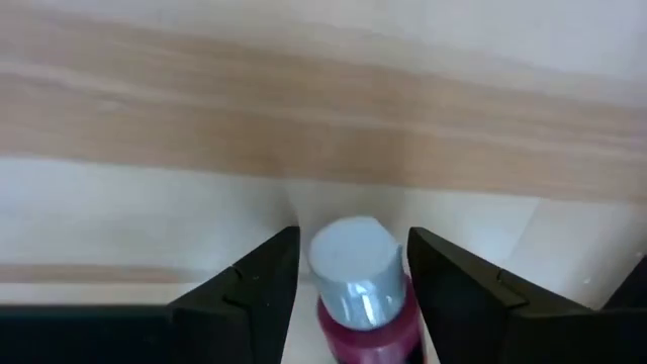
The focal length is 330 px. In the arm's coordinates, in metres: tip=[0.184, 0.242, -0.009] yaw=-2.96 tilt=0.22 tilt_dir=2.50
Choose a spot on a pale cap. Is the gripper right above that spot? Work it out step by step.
Pale cap: at (356, 293)
Spot straight below the gripper: (355, 239)
Error right in the image ≈ -0.006 m
Error up in the image ≈ 0.004 m
Image right, in the arm's axes = (cos(yaw), sin(yaw)) = (cos(-2.96), sin(-2.96)) = (-0.984, -0.181)
Image up, in the arm's axes = (-sin(yaw), cos(yaw)) = (0.181, -0.984)
Move = error right · image right + error up · image up = -0.006 · (-0.984, -0.181) + 0.004 · (0.181, -0.984) = (0.007, -0.003) m
New position = tip + move = (0.184, 0.242) + (0.007, -0.003) = (0.191, 0.239) m
Length of the move = √(0.007² + (-0.003)²) = 0.008 m
Lined up (within 0.02 m)? 0.008 < 0.02, so yes
